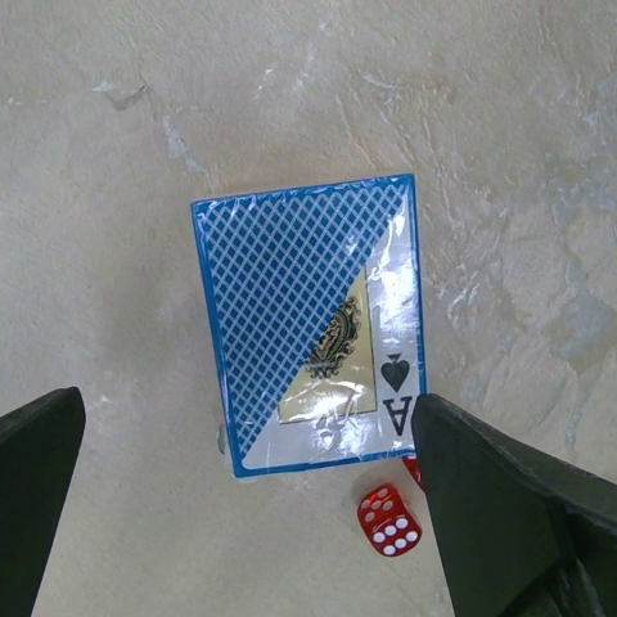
sideways alignment to the dice at 390,527: 4.8 cm right
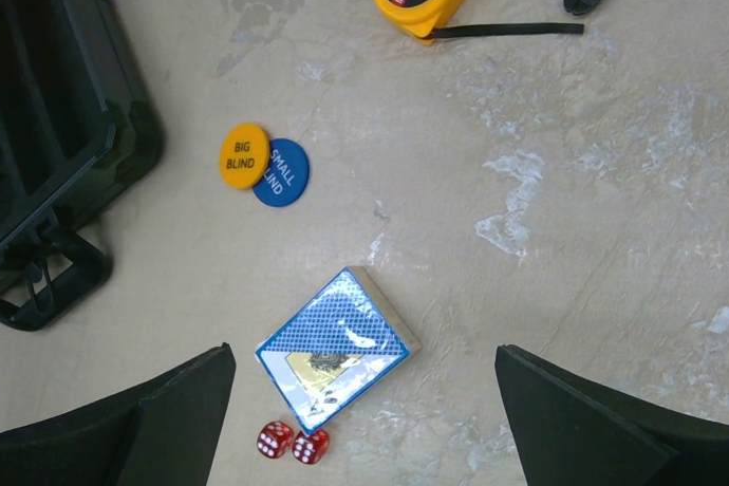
sideways alignment to the tape measure at 417,2: 3.2 cm right
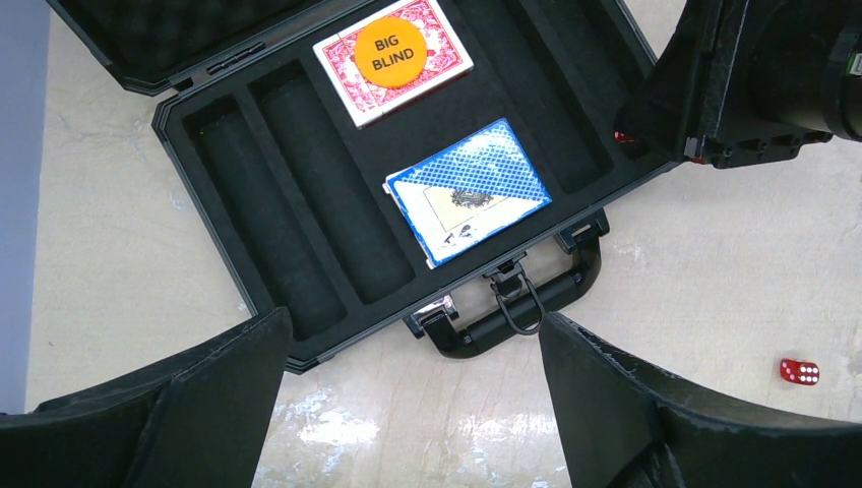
sideways alignment to the black hard briefcase: 9.7 cm left
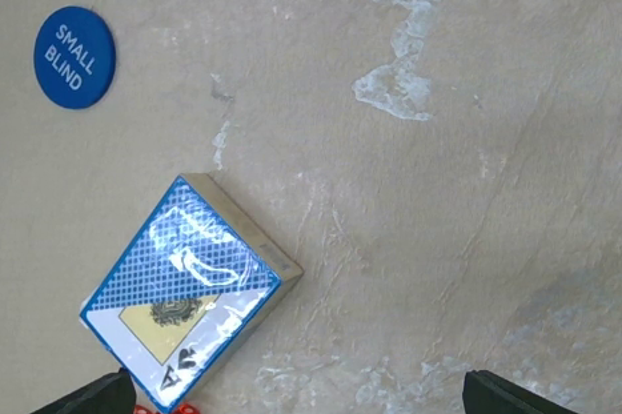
sideways alignment to the blue disc: 10.7 cm left
